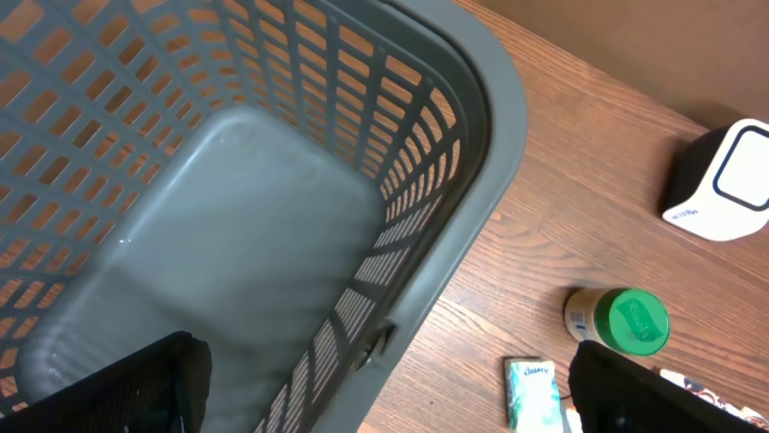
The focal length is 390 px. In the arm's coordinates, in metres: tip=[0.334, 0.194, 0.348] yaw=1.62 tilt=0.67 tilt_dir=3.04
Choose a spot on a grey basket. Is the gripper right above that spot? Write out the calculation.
Grey basket: at (482, 143)
Going straight down, the gripper lands at: (362, 329)
Error right in the image ≈ 0.056 m
Error up in the image ≈ 0.088 m
Image right, in the arm's axes = (cos(yaw), sin(yaw)) = (cos(1.62), sin(1.62)) = (-0.049, 0.999)
Image up, in the arm's axes = (-sin(yaw), cos(yaw)) = (-0.999, -0.049)
Move = error right · image right + error up · image up = 0.056 · (-0.049, 0.999) + 0.088 · (-0.999, -0.049) = (-0.091, 0.052) m
Target = tip + move = (0.334, 0.194) + (-0.091, 0.052) = (0.243, 0.246) m
Distance to move = √((-0.091)² + 0.052²) = 0.105 m
Lined up (within 0.02 m)? 0.105 ≥ 0.02, so no
